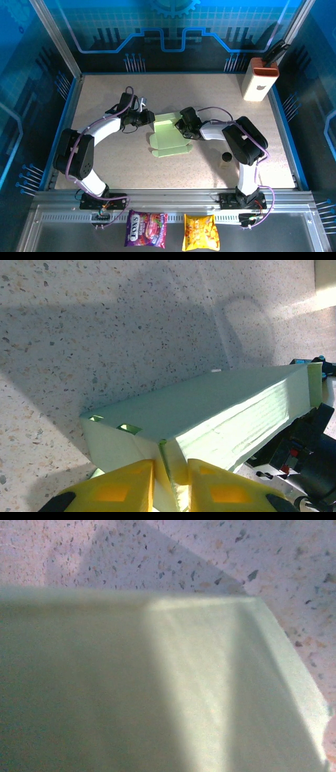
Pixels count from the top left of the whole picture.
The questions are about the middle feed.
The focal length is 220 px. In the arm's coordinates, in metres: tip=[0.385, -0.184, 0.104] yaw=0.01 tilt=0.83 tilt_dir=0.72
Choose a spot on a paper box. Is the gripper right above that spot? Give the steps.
Paper box: at (210, 403)
Spot straight below the gripper: (169, 471)
Gap right in the picture ≈ 0.035 m
Gap up in the picture ≈ 0.029 m
Picture right, in the arm's axes = (cos(yaw), sin(yaw)) = (cos(0.01), sin(0.01)) = (1.000, 0.010)
Picture up, in the arm's axes = (-sin(yaw), cos(yaw)) = (-0.010, 1.000)
Move = gap right × picture right + gap up × picture up = 0.035 × (1.000, 0.010) + 0.029 × (-0.010, 1.000) = (0.035, 0.029) m
Target = tip + move = (0.385, -0.184) + (0.035, 0.029) = (0.420, -0.155) m
Distance to move = √(0.035² + 0.029²) = 0.045 m
Lined up (within 0.02 m)? 0.045 ≥ 0.02, so no
